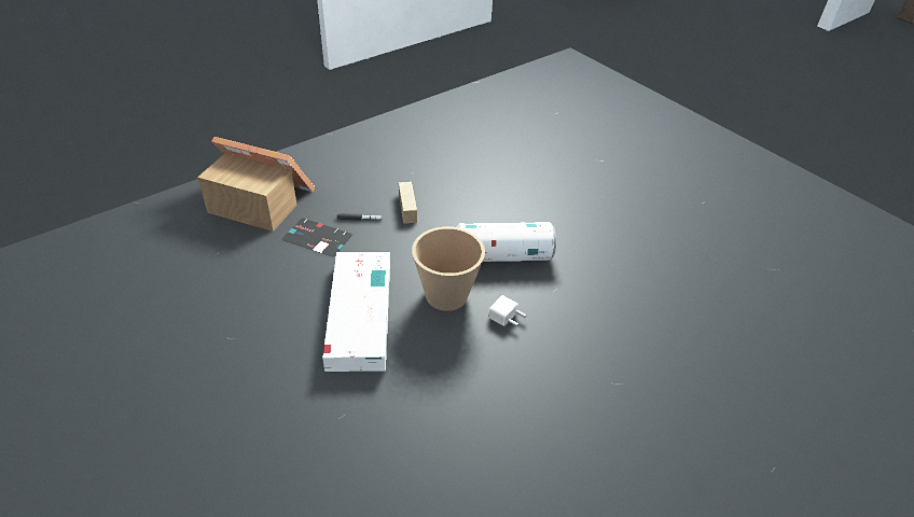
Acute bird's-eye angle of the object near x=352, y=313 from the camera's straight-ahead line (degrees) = 5
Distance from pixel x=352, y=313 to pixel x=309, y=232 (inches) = 8
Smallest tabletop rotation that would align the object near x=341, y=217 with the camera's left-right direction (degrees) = 0
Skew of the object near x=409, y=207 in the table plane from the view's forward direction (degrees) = 12
